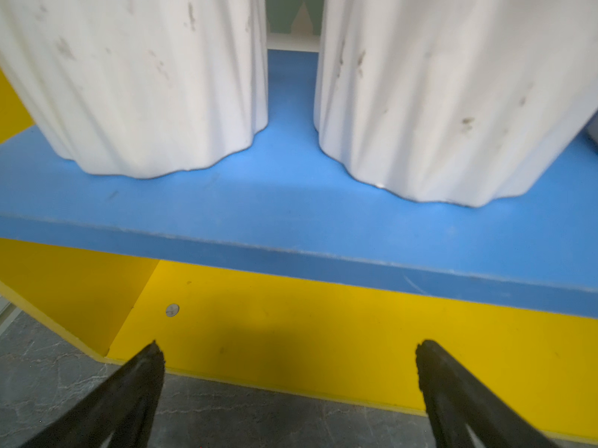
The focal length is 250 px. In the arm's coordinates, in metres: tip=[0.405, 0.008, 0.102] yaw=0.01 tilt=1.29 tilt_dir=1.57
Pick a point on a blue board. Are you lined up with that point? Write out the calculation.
Blue board: at (275, 217)
Spot straight below the gripper: (284, 416)
Error right in the picture: about -0.006 m
Error up in the picture: about 0.022 m
Picture right, in the arm's axes = (cos(yaw), sin(yaw)) = (cos(0.01), sin(0.01)) = (1.000, 0.010)
Picture up, in the arm's axes = (-sin(yaw), cos(yaw)) = (-0.010, 1.000)
Move = error right * picture right + error up * picture up = -0.006 * (1.000, 0.010) + 0.022 * (-0.010, 1.000) = (-0.006, 0.022) m
Target = tip + move = (0.405, 0.008) + (-0.006, 0.022) = (0.399, 0.030) m
Length of the move = sqrt((-0.006)^2 + 0.022^2) = 0.023 m
Lined up (within 0.02 m)? 0.023 >= 0.02, so no
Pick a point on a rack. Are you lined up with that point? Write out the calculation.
Rack: at (314, 330)
Spot straight below the gripper: (284, 416)
Error right in the picture: about 0.021 m
Error up in the picture: about 0.048 m
Picture right, in the arm's axes = (cos(yaw), sin(yaw)) = (cos(0.01), sin(0.01)) = (1.000, 0.010)
Picture up, in the arm's axes = (-sin(yaw), cos(yaw)) = (-0.010, 1.000)
Move = error right * picture right + error up * picture up = 0.021 * (1.000, 0.010) + 0.048 * (-0.010, 1.000) = (0.021, 0.048) m
Target = tip + move = (0.405, 0.008) + (0.021, 0.048) = (0.426, 0.056) m
Length of the move = sqrt(0.021^2 + 0.048^2) = 0.052 m
Lined up (within 0.02 m)? 0.052 >= 0.02, so no
